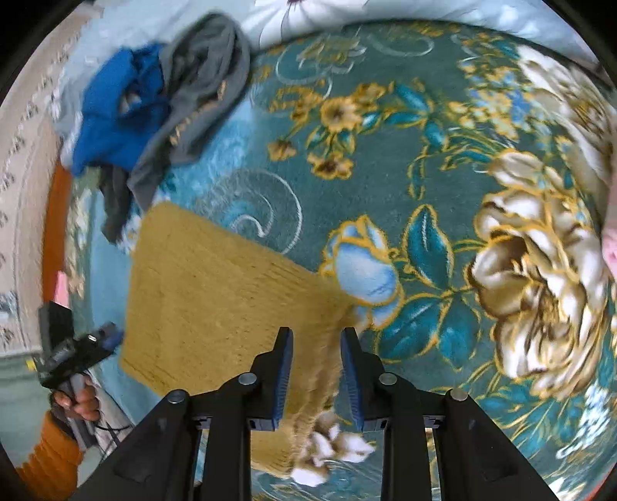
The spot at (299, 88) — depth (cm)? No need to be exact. 21 cm
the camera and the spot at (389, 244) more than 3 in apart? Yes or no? yes
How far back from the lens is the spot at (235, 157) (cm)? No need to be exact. 23 cm
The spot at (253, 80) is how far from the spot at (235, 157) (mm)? 119 mm
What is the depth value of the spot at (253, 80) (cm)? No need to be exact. 23 cm
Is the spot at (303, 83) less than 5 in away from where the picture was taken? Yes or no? no
